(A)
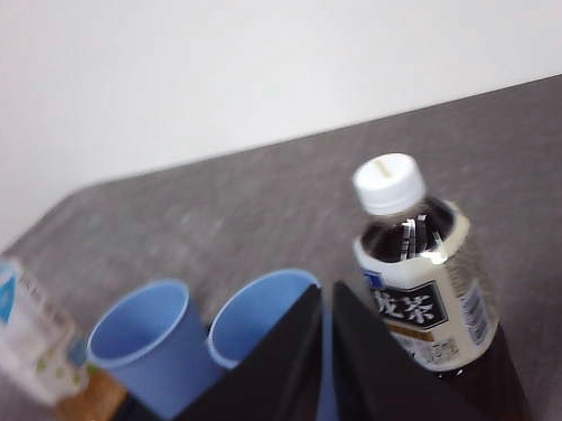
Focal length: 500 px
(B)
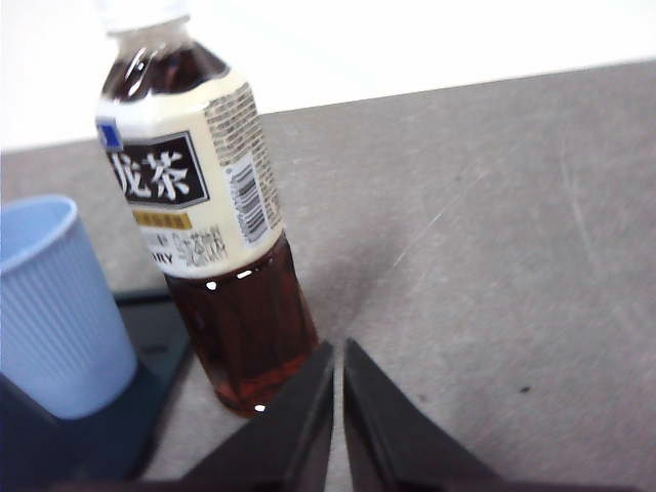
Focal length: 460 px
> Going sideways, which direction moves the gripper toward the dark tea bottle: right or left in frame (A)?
right
